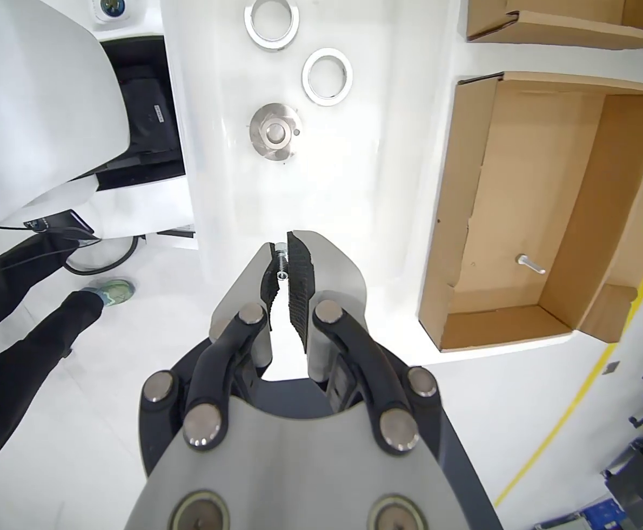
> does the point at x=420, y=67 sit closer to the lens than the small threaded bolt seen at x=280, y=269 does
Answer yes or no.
No.
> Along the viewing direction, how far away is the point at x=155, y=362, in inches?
53.4
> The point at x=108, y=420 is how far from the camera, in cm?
153.3
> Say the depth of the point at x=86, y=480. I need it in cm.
184.1
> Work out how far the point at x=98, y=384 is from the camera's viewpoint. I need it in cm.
138.7
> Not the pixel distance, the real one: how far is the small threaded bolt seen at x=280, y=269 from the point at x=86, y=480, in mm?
3037
